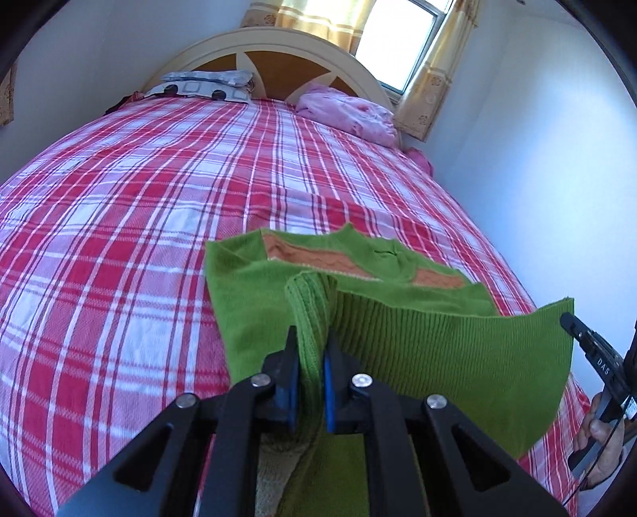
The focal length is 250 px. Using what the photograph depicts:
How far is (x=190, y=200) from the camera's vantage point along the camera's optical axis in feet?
0.911

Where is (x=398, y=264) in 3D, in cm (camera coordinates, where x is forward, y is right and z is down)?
(31.4, 11.8, -0.8)

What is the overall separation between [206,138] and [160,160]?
17.8 cm

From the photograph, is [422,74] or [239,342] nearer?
[239,342]

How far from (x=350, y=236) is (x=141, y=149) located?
0.430m

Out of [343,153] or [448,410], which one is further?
[343,153]

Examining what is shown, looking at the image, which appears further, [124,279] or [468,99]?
[468,99]

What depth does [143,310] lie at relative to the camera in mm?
167

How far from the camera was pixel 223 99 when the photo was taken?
0.896 metres

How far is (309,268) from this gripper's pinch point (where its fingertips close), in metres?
0.118

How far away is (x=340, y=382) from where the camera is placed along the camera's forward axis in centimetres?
8.1

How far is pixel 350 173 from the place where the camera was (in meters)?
0.537

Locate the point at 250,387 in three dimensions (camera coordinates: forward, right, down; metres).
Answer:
(0.073, -0.020, 0.039)

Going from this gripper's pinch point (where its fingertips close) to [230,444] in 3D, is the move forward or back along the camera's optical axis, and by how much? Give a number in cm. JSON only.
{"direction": "back", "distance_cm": 8.2}

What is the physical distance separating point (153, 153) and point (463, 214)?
892 millimetres

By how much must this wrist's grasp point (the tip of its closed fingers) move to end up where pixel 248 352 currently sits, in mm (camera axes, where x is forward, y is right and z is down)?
(29, -43, 22)

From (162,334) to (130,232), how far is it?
0.438 feet

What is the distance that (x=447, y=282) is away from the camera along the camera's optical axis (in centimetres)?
33.0

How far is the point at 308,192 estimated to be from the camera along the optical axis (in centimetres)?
39.2

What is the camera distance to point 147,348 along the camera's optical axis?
0.147 m

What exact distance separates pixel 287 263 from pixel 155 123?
61.9 cm

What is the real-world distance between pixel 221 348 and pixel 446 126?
200.9 cm

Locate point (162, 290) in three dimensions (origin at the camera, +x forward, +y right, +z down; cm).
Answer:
(18.6, -13.1, 1.8)

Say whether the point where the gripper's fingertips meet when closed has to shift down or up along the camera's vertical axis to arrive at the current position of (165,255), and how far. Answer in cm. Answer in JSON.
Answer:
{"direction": "up", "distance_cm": 5.0}

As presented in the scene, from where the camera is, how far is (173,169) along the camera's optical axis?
1.040 ft

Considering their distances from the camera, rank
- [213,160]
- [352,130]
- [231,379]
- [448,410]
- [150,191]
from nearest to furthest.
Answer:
[448,410] → [231,379] → [150,191] → [213,160] → [352,130]

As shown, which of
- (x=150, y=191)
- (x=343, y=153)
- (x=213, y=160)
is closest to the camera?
(x=150, y=191)
